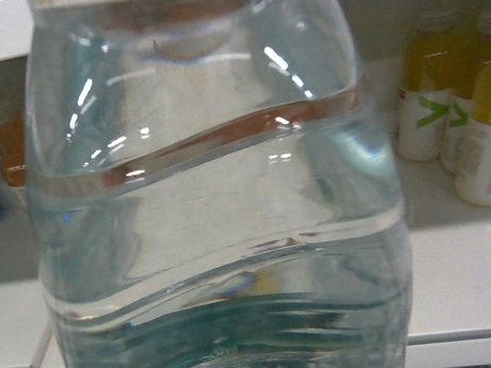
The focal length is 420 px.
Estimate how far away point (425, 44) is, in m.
0.48
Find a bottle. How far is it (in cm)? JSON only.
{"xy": [434, 56], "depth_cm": 47.7}
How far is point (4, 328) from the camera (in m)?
0.46
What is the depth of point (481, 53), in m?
0.43
